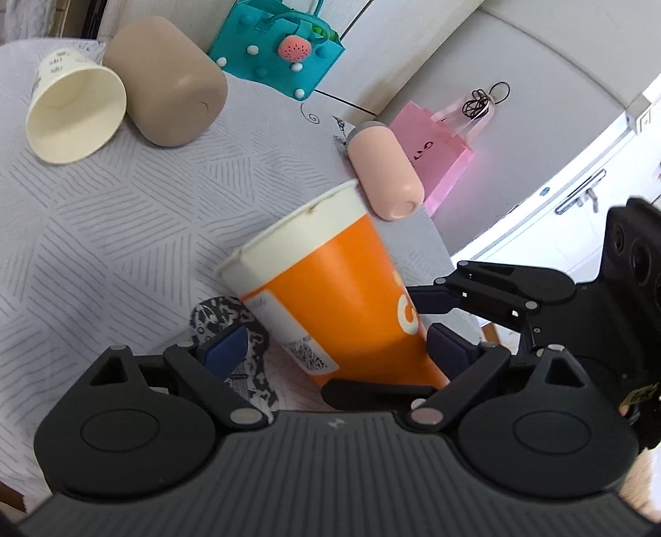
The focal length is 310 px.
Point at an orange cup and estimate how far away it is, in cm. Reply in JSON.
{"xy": [317, 278], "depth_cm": 11.9}
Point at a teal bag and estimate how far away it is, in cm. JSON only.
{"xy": [276, 45], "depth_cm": 56.0}
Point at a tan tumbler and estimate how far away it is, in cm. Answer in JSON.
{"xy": [175, 86], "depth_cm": 15.4}
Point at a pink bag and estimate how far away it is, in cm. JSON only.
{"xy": [437, 151], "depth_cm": 81.1}
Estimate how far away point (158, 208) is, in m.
0.168
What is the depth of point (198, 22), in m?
0.568
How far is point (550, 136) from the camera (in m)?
0.606
